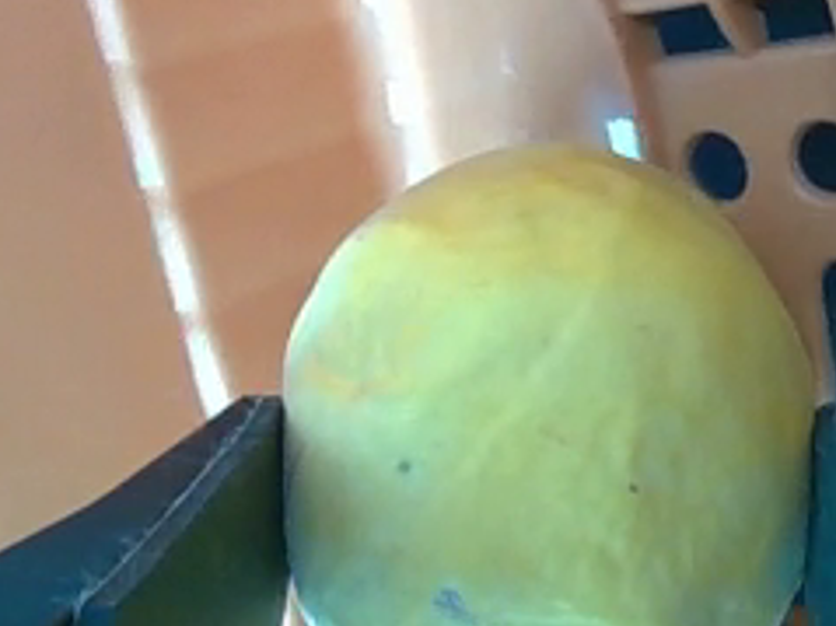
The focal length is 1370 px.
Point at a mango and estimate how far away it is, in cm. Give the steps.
Position in the image: (550, 382)
Edge pixels: (288, 451), (809, 451)
Size in pixels = 809 - 288 = 521 px
True size ~ 5.1 cm
Distance from the camera = focal length * true size / size in pixels = 1370 * 5.1 / 521 = 13.4 cm
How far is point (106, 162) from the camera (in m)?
0.17
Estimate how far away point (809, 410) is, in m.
0.14
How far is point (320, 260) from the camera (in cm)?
19.6
